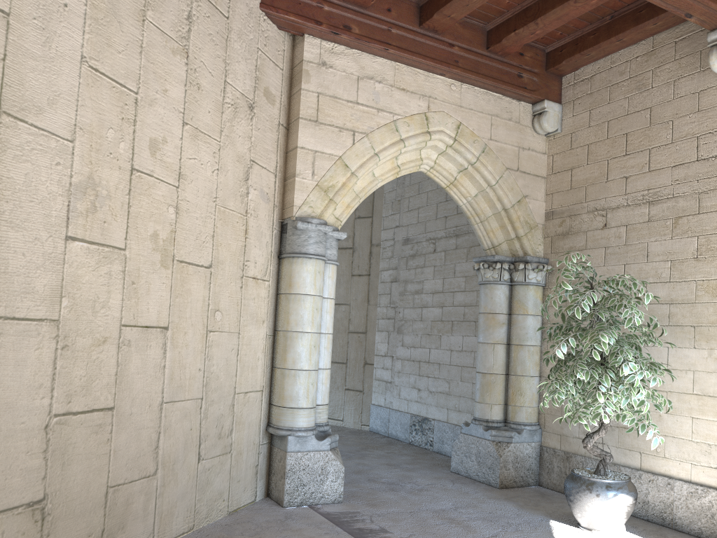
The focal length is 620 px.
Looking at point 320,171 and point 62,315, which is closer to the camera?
point 62,315

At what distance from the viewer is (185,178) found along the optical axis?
3.02 meters

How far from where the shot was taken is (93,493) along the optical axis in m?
2.52

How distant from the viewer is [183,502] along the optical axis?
3.10 metres

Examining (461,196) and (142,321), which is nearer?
(142,321)

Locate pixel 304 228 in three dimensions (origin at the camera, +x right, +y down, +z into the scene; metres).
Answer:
(-0.34, -0.43, 3.83)

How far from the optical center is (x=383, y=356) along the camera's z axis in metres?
6.85

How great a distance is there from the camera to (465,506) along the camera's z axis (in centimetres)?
398

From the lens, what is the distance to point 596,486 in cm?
351

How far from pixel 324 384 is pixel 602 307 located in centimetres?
176

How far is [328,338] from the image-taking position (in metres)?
4.07

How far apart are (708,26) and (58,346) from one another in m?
3.79

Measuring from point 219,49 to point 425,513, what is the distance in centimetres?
290

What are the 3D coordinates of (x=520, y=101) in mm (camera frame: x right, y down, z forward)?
(1254, -1515, 4797)

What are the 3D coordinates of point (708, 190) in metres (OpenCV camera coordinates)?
(2.10, -0.64, 3.73)

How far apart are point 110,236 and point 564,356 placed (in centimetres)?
254

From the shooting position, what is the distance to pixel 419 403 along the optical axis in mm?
6183

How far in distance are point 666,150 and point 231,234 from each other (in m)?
2.81

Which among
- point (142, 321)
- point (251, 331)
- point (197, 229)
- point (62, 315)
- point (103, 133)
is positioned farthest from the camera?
point (251, 331)

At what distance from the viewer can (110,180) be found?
2547 millimetres

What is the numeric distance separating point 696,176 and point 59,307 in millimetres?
3601

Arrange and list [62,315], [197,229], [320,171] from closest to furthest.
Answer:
[62,315], [197,229], [320,171]

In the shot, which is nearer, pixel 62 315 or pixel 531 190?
pixel 62 315
